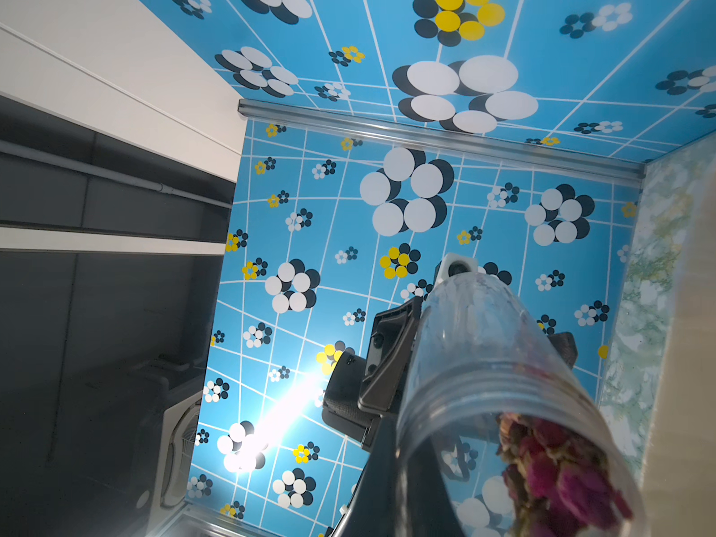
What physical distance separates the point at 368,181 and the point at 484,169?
271mm

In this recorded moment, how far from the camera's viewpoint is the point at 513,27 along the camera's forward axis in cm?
34.0

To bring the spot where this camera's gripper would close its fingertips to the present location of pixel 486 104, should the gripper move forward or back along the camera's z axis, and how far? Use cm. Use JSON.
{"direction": "forward", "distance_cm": 40.7}

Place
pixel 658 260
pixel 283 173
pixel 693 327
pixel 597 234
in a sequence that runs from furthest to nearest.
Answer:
pixel 283 173 > pixel 597 234 > pixel 658 260 > pixel 693 327

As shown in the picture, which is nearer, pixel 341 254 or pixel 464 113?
pixel 464 113

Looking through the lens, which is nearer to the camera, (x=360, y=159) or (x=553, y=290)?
(x=553, y=290)

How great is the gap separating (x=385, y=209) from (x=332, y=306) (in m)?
0.269

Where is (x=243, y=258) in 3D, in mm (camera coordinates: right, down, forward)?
(-307, -27, 858)

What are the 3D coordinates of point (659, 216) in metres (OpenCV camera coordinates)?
(0.521, -0.084, 0.462)

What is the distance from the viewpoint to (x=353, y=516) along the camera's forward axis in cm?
6.2

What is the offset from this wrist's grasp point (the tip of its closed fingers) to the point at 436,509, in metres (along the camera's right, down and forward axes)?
(0.004, -0.004, -0.037)

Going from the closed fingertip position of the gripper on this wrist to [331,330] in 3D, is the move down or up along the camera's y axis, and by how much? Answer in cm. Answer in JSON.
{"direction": "down", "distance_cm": 10.0}

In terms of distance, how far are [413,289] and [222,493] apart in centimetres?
81.3

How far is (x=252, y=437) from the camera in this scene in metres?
0.897

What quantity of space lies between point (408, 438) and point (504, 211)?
670 millimetres

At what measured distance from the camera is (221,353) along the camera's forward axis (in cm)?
90.4

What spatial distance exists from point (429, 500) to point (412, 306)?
0.398 ft

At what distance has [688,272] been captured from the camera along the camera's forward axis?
0.111m

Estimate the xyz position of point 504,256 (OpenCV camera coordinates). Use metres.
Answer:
(0.336, -0.027, 0.653)

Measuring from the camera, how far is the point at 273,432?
2.864ft

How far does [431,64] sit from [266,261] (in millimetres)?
593

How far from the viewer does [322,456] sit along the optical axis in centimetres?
83.1

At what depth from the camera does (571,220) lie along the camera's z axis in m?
0.605

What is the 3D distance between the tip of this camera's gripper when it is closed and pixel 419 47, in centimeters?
48.4

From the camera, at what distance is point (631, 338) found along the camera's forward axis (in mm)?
487

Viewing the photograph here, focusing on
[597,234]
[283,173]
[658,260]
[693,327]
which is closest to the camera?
[693,327]
